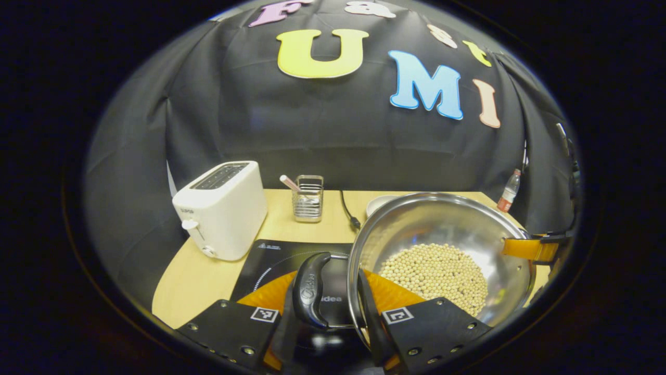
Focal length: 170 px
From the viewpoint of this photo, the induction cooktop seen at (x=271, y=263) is 248 millimeters away.
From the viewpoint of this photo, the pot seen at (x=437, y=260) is 189 millimeters away.
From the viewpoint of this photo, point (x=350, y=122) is 533 millimeters away.
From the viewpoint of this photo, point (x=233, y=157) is 556 millimeters away.
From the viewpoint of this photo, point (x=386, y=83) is 454 millimeters away.
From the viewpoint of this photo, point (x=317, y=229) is 429 millimeters away.
